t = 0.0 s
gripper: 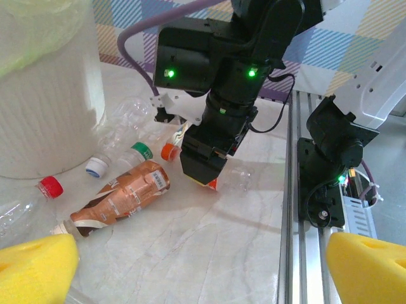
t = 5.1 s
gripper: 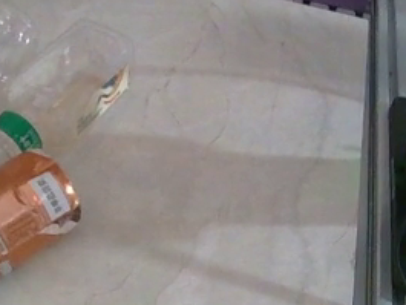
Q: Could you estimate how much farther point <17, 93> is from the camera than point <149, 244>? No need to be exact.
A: 0.08 meters
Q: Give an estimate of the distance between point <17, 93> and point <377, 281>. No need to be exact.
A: 0.31 meters
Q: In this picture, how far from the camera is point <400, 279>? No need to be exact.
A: 0.41 meters
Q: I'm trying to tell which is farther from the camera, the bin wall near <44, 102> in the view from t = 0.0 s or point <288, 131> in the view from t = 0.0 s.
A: point <288, 131> in the view from t = 0.0 s
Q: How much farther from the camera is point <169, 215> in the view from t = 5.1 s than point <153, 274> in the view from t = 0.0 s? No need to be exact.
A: 0.11 meters
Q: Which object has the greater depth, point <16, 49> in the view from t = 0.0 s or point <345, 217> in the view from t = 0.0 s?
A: point <345, 217> in the view from t = 0.0 s
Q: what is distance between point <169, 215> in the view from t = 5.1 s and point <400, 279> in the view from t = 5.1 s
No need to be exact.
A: 0.16 meters
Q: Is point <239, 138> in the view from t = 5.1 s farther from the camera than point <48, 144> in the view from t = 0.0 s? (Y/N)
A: Y
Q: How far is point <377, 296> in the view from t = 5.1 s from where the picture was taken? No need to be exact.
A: 0.40 meters
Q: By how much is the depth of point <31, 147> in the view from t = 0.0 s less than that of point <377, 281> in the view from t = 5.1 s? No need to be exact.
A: 0.06 meters
